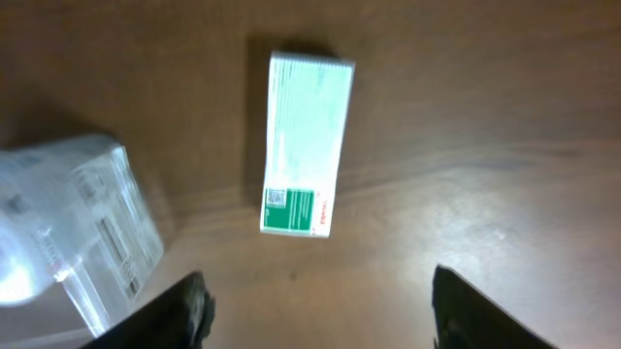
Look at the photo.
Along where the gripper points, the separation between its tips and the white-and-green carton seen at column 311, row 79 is 5in.
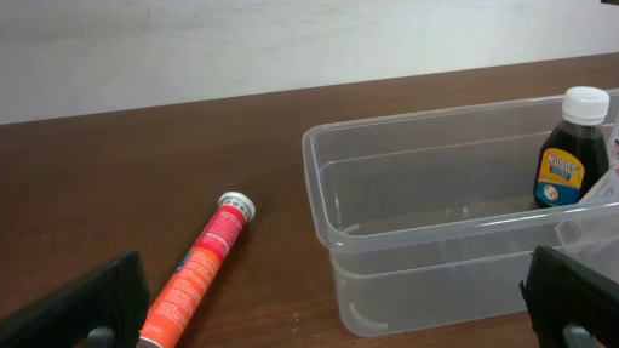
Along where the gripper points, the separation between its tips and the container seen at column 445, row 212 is 9in.
